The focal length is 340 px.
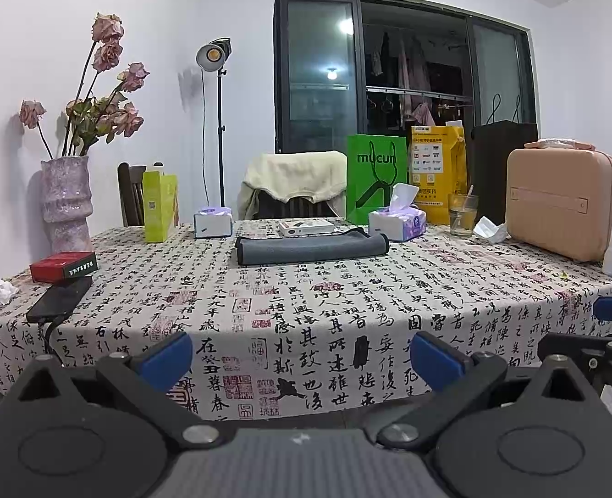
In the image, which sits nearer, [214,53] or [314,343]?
[314,343]

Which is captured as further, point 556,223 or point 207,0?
point 207,0

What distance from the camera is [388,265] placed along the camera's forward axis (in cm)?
59.3

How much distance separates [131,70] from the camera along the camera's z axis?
676 mm

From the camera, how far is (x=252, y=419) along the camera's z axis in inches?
14.89

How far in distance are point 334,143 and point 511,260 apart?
6.741 feet

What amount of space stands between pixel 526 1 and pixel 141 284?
374.5 centimetres

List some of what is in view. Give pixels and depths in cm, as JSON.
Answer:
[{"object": "grey towel", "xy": [310, 250], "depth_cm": 62.2}, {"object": "calligraphy-print cloth", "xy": [305, 311], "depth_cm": 41.2}]

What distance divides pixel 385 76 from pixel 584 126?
220.5 cm

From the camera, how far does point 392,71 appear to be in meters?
3.293

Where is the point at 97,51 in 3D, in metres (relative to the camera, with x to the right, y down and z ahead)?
(-0.435, -0.414, 0.529)

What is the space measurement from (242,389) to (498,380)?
1.165 feet

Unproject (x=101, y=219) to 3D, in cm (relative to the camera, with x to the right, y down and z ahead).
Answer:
(-67.8, -9.9, 98.8)

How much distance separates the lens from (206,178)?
2.057 meters

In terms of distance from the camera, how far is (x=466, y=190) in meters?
1.023

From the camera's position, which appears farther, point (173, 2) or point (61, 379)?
point (173, 2)

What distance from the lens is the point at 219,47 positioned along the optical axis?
177.0cm

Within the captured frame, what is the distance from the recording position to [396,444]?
2.18 inches
